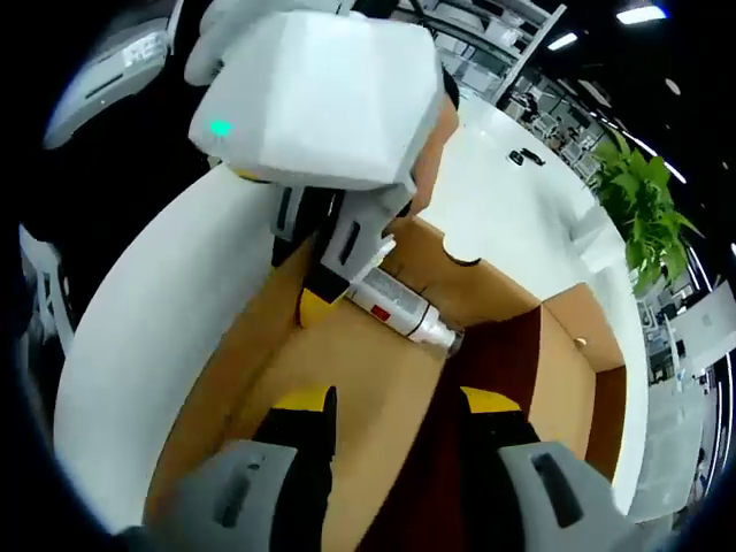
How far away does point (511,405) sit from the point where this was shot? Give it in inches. That's 3.3 in.
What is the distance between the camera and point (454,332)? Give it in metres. Looks like 0.202 m.
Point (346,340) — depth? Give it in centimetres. It's about 18.9 cm away.
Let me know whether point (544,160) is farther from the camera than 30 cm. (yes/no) Yes
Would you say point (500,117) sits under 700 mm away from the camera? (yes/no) No
